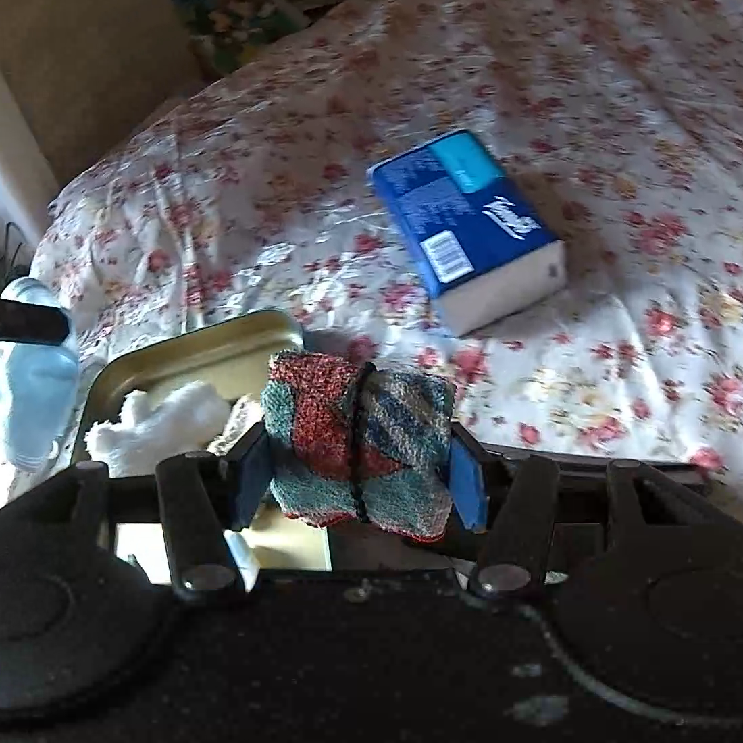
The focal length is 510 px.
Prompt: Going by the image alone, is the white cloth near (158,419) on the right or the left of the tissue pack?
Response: left

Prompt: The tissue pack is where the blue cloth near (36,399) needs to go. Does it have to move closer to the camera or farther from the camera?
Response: farther

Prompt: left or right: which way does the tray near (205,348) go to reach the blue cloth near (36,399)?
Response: left

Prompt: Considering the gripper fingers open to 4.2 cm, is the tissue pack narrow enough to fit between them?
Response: no

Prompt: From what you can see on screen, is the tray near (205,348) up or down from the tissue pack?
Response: down

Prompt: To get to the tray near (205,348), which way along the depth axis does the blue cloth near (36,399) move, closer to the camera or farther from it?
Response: farther

